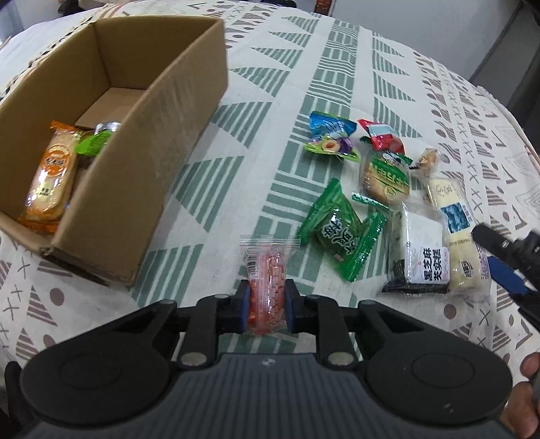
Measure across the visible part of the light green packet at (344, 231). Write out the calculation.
Real size ≈ 5.2 cm
Opposite edges: (311, 207), (370, 251)
Size in the image = √((370 − 311)² + (251 − 207)²) = 74 px
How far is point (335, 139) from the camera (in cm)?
19.7
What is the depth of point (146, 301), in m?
0.152
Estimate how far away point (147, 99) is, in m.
0.105
